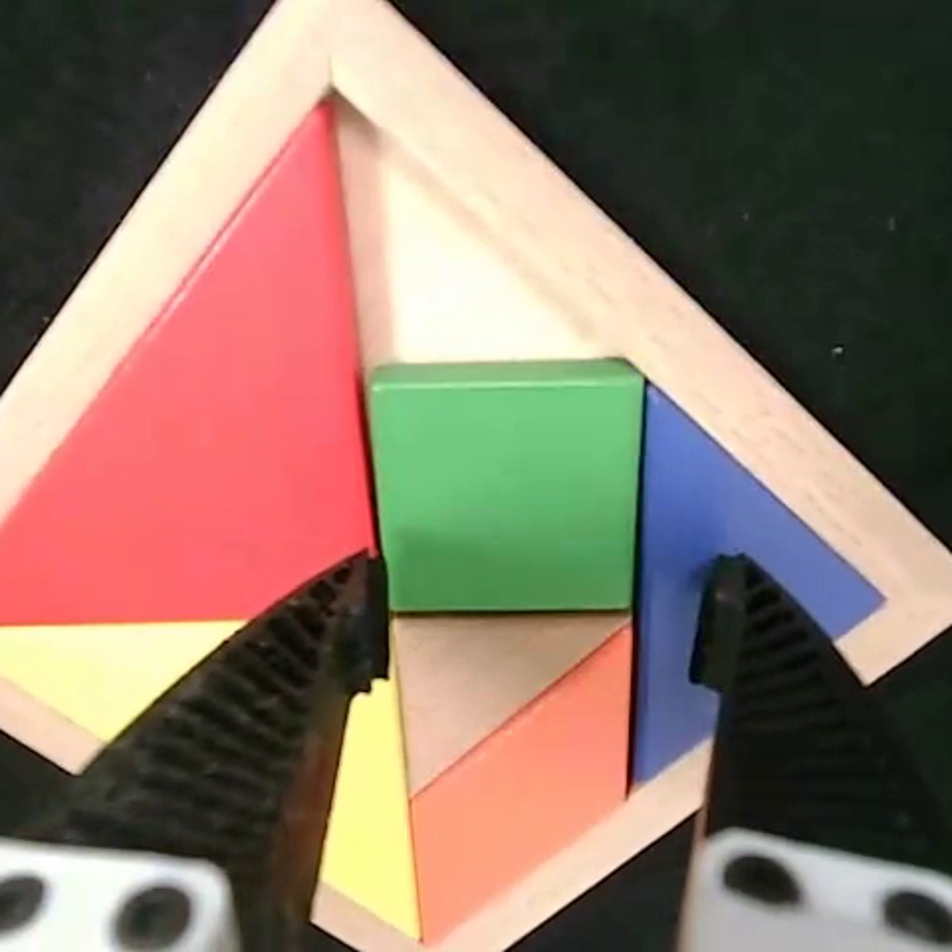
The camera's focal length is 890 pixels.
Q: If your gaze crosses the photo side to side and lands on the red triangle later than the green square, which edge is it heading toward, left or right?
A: Left.
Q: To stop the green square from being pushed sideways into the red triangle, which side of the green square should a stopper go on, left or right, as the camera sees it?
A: Left.
